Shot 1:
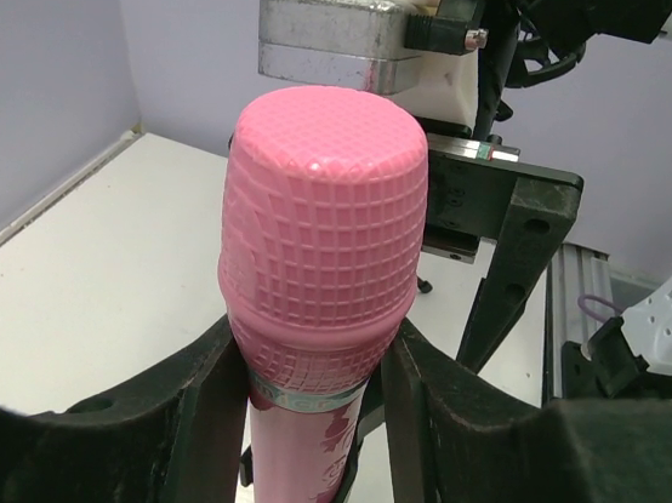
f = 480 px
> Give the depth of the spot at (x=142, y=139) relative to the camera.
Around 814 mm.
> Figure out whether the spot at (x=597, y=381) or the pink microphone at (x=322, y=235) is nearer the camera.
The pink microphone at (x=322, y=235).
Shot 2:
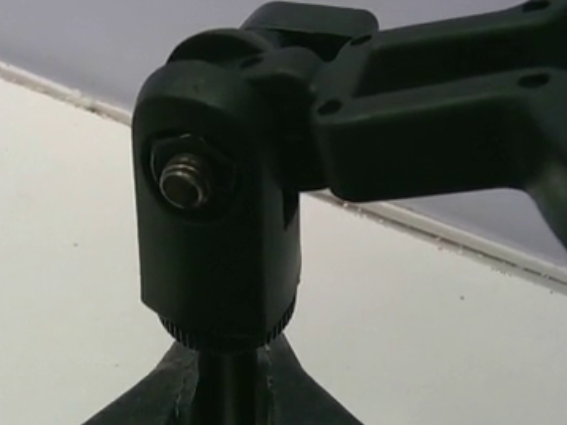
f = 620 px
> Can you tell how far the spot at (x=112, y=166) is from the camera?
Around 506 mm.
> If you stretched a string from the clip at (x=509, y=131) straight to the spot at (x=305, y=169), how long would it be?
Around 29 mm.
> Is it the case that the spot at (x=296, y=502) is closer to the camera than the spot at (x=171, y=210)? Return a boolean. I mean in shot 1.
True
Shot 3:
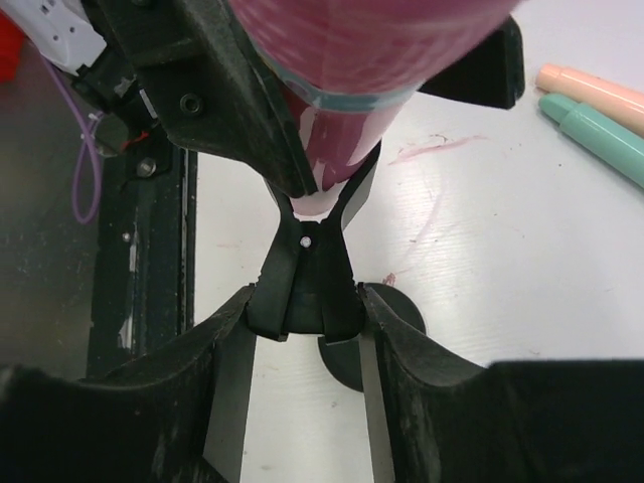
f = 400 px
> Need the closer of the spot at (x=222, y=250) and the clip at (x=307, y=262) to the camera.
The clip at (x=307, y=262).
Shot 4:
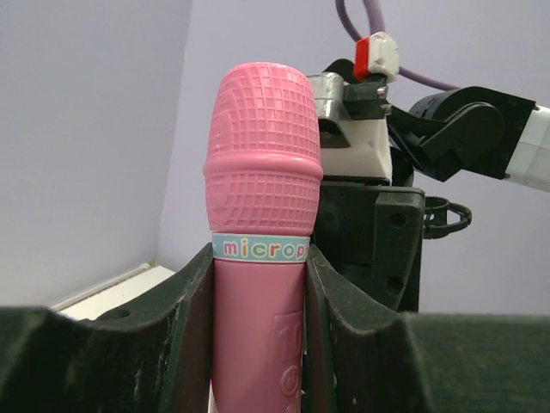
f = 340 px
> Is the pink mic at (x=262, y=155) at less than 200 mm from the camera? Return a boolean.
True
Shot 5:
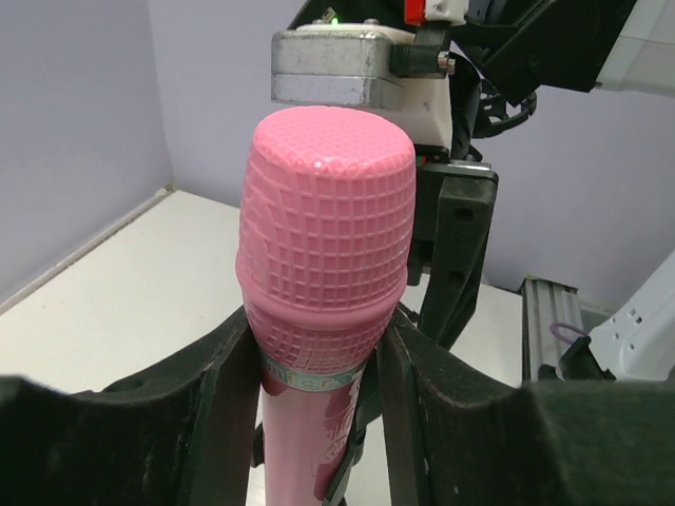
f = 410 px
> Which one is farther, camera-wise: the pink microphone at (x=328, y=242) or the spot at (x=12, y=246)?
The spot at (x=12, y=246).
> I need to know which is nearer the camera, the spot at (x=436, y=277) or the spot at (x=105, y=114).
The spot at (x=436, y=277).
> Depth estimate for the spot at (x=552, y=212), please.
Around 680 mm.
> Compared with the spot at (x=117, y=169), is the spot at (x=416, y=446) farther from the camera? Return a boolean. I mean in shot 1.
False
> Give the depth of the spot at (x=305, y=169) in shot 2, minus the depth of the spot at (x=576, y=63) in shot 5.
-113 mm.
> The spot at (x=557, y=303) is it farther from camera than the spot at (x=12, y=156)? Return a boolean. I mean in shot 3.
False
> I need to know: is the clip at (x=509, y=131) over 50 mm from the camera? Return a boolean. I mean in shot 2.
True
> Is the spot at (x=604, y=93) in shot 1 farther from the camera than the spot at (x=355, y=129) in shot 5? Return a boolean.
True
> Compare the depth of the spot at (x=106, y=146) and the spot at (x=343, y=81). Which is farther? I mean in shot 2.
The spot at (x=106, y=146).
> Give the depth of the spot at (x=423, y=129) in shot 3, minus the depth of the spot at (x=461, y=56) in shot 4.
-93 mm.
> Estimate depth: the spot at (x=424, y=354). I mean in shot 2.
Around 411 mm.
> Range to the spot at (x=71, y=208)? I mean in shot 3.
Around 566 mm.
